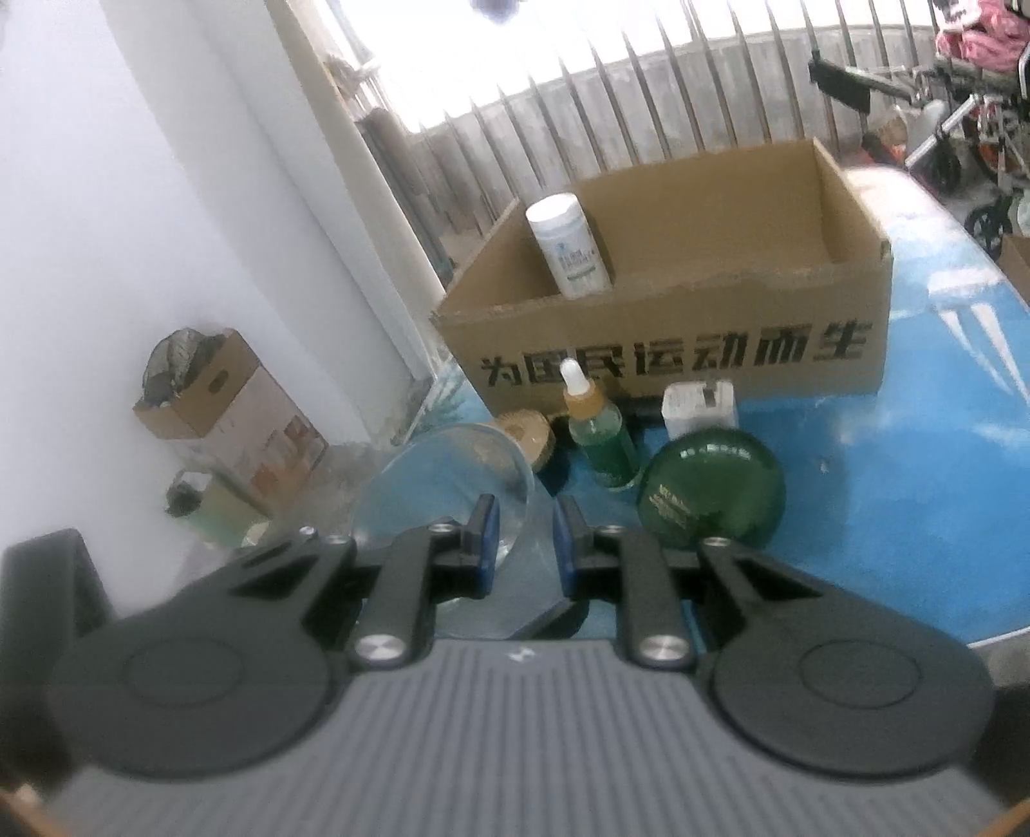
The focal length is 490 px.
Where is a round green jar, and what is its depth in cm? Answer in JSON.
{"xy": [712, 490], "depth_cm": 22.9}
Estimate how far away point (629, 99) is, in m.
1.765
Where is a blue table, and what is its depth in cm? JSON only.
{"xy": [902, 483], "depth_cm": 22.3}
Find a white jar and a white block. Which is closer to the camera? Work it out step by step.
White jar: pixel (570, 245), depth: about 45.4 cm
White block: pixel (699, 403), depth: about 28.0 cm
Depths: 28.0 < 45.4
Answer: white block
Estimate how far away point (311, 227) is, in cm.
114.6
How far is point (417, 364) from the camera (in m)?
1.443
